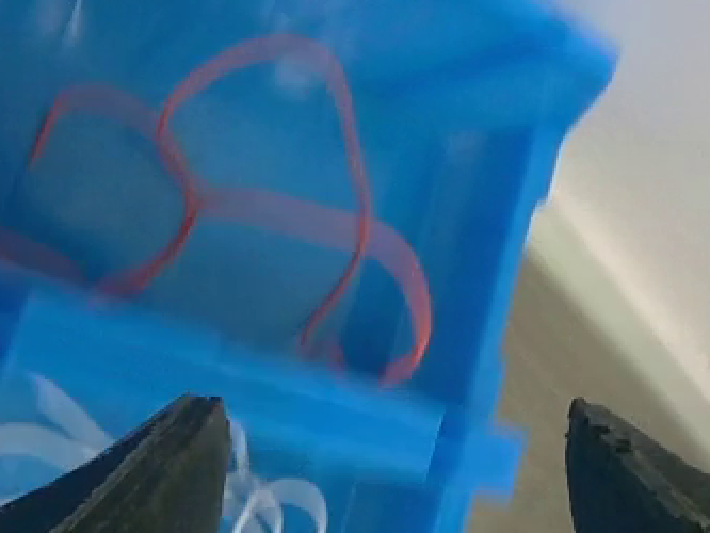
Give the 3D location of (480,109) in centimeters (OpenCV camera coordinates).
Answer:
(5.2, -6.3, 34.2)

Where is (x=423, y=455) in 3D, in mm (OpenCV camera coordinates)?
(21, 57, 250)

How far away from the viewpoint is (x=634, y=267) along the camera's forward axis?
1.480ft

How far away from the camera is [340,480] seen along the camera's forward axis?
0.352m

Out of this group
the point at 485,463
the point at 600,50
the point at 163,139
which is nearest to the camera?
the point at 485,463

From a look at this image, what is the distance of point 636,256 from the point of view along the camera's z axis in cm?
44.3

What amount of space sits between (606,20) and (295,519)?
23.5 centimetres

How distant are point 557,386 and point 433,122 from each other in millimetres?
164

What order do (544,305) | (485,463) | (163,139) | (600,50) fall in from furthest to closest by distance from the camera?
1. (544,305)
2. (163,139)
3. (600,50)
4. (485,463)

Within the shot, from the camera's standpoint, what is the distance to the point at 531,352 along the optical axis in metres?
0.429

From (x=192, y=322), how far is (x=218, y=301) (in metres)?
0.013

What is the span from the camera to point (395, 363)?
36.6 cm

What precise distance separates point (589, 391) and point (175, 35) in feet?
0.926

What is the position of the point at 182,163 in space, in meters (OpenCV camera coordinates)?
(-0.064, -0.038, 0.323)

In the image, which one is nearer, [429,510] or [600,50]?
[600,50]

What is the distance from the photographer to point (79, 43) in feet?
0.992

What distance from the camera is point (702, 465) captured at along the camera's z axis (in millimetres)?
508

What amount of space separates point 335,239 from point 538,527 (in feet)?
0.639

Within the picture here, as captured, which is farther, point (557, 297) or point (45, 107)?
point (557, 297)

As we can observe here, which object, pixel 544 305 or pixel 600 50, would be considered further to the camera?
pixel 544 305

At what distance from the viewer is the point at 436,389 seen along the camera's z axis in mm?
347

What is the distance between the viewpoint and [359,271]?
365 mm

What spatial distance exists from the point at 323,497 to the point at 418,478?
106mm
